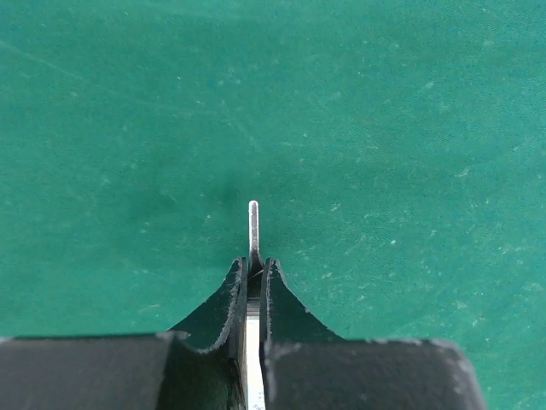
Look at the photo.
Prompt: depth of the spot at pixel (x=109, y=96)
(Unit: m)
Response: The depth is 0.135m.

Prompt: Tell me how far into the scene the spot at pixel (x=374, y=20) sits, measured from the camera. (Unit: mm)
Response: That's 129mm.

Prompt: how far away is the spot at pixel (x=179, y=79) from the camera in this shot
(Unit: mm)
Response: 134mm from the camera.

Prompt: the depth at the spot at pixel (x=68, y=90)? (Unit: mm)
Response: Estimated at 133mm.

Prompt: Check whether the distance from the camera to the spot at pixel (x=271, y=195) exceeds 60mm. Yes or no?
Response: yes

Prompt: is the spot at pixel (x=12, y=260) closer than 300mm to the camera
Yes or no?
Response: yes

